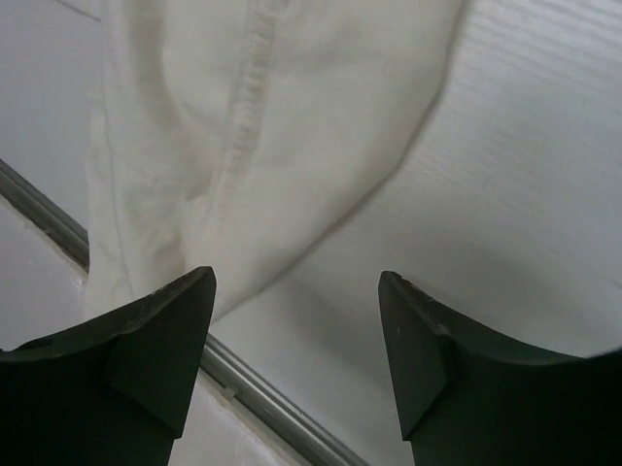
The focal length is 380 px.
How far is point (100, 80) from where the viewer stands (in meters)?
0.232

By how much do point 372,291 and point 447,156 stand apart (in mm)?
71

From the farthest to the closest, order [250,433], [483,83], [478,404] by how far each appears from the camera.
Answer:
[250,433] > [483,83] > [478,404]

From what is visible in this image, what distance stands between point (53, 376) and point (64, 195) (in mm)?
267

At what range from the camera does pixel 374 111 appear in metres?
0.162

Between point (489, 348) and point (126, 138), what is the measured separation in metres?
0.234

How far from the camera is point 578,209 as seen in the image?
0.452ft

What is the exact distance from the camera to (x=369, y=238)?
17.8 cm

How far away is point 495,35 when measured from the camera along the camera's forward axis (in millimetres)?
135

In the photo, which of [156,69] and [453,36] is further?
[156,69]

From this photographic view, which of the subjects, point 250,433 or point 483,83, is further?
point 250,433

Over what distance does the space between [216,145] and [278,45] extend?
6.1 cm

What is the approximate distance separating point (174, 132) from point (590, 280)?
21.2cm

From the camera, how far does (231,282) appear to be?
225 mm

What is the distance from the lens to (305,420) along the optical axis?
8.97 inches

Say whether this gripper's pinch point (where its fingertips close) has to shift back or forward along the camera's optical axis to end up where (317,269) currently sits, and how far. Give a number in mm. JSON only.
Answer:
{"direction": "forward", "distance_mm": 46}

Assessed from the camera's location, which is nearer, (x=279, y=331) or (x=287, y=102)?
(x=287, y=102)

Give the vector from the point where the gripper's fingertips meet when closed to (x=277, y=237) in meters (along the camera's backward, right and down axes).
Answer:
(-0.052, -0.012, -0.017)

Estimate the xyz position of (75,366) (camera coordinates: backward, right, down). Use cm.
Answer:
(-6.5, -4.1, 2.2)

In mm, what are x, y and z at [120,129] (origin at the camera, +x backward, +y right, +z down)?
(-234, -118, -68)

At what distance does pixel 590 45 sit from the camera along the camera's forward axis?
0.124 meters

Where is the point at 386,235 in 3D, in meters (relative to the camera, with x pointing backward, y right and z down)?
(-0.174, 0.034, -0.002)

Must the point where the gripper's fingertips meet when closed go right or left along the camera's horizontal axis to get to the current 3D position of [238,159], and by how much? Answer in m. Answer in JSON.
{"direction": "left", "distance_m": 0.032}

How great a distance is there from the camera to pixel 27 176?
0.969 feet

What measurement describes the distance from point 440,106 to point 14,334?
44.0 centimetres

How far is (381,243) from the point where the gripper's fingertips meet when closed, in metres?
0.049

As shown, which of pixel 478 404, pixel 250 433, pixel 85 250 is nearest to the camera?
pixel 478 404
